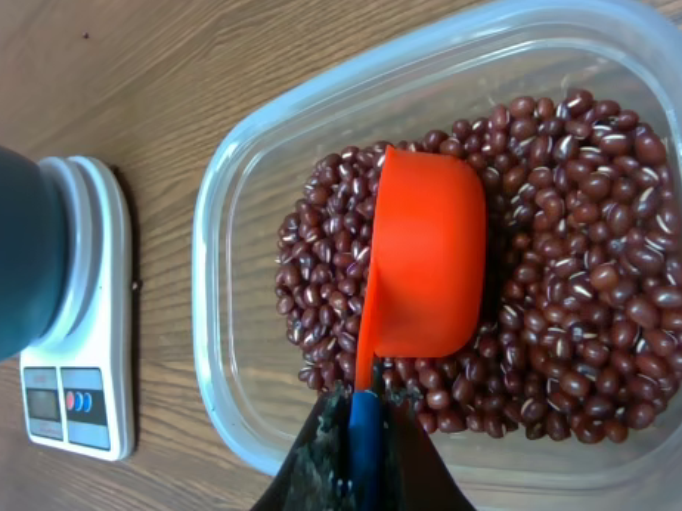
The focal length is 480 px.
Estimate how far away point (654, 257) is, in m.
0.111
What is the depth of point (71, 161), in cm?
34.3
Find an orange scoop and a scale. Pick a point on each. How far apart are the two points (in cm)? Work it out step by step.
Orange scoop: pixel (430, 228), depth ≈ 12.0 cm
Scale: pixel (76, 362), depth ≈ 33.7 cm
Difference across the image ≈ 24.3 cm
Depth difference = 33.7 - 12.0 = 21.7 cm
Distance = √(difference across the image² + depth difference²) = √(24.3² + 21.7²) = 32.6 cm
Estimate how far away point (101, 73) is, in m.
0.406
